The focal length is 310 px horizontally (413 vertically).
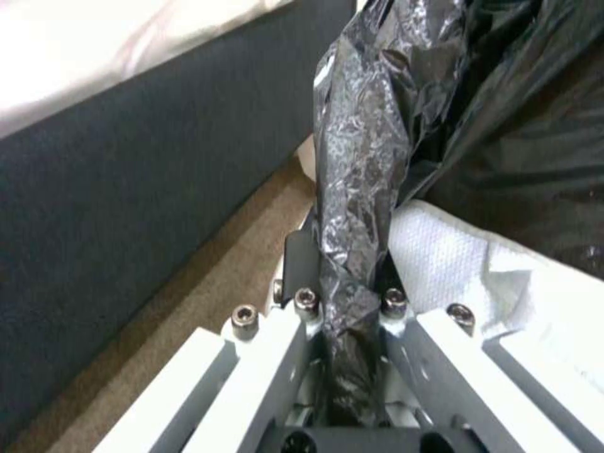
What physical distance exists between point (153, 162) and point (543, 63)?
0.882 ft

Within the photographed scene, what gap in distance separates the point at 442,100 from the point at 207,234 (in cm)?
27.6

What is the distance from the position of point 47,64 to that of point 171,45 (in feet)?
0.322

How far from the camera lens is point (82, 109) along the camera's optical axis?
0.717ft

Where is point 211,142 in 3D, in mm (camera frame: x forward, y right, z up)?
(311, -91, 64)

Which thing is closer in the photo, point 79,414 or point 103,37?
point 103,37

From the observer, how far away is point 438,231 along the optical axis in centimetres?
23.7

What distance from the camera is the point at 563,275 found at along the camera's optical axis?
0.189 m

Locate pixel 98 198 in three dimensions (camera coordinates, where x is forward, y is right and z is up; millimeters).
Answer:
(232, -154, 16)

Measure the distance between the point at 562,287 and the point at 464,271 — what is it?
0.180ft

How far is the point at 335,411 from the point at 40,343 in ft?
0.795

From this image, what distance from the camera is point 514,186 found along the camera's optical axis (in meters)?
0.201

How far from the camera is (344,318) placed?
94 millimetres

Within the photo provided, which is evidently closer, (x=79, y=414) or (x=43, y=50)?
(x=43, y=50)

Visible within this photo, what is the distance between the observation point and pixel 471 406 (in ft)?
0.222

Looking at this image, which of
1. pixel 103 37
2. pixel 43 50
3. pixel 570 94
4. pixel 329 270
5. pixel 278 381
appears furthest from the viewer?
pixel 103 37

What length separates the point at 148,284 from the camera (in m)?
0.291

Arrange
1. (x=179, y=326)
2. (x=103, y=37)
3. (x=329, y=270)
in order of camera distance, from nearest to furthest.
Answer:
1. (x=329, y=270)
2. (x=103, y=37)
3. (x=179, y=326)

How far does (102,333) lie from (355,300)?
25.7 centimetres

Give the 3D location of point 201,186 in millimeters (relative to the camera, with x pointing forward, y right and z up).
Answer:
(315, -101, 31)

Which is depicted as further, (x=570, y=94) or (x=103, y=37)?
(x=103, y=37)

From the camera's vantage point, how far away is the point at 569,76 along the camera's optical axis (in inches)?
5.95

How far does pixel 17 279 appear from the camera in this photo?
0.202 m
